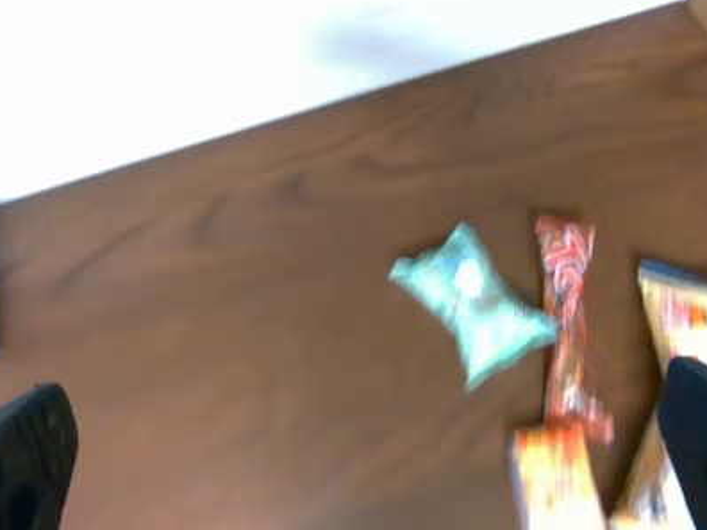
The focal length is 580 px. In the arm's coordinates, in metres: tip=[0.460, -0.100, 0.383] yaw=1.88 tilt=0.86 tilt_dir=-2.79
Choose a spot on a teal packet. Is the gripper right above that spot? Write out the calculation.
Teal packet: at (452, 281)
Where the gripper would land: (376, 462)
Gap right in the image ≈ 0.064 m
Gap up in the image ≈ 0.135 m
Image right, in the arm's axes = (cos(yaw), sin(yaw)) = (cos(1.88), sin(1.88)) = (-0.304, 0.953)
Image up, in the arm's axes = (-sin(yaw), cos(yaw)) = (-0.953, -0.304)
Move = gap right × image right + gap up × image up = 0.064 × (-0.304, 0.953) + 0.135 × (-0.953, -0.304) = (-0.148, 0.020) m
New position = tip + move = (0.460, -0.100) + (-0.148, 0.020) = (0.312, -0.080) m
Length of the move = √((-0.148)² + 0.020²) = 0.149 m
Lined up (within 0.02 m)? 0.149 ≥ 0.02, so no
